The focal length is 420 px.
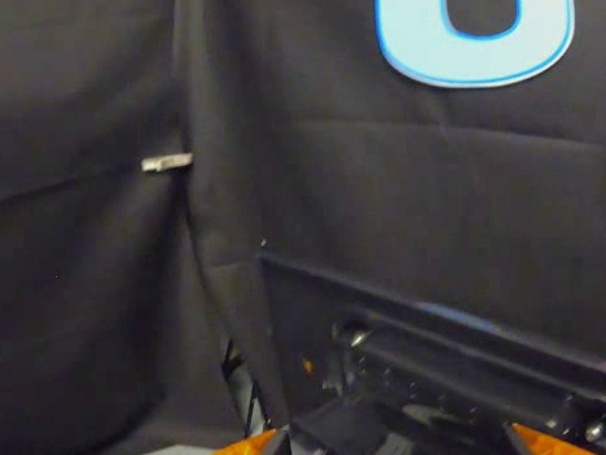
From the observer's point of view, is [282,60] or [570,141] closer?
[570,141]

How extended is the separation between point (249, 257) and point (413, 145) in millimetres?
518

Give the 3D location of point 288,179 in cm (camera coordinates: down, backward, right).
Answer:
(-10.3, -79.5, -3.0)

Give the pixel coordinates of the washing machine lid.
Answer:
(490, 390)

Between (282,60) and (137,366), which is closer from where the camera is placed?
(282,60)

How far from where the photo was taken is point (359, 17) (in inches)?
23.58

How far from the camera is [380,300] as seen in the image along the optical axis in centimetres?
20.7

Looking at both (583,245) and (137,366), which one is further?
(137,366)

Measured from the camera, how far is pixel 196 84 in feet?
2.92

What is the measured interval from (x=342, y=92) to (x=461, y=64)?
209 mm

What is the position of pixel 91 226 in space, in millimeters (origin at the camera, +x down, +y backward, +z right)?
(-14, -879, -484)

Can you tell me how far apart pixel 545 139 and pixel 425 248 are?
0.862 ft

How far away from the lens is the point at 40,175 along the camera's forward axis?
30.50 inches

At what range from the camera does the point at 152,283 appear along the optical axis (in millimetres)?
1016

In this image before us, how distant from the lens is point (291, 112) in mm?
744

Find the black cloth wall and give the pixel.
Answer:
(12, 235)

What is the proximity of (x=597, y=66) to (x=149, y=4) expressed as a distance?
3.093 feet

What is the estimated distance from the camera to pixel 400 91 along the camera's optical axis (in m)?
0.59

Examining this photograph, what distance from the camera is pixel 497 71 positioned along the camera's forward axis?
48.0cm
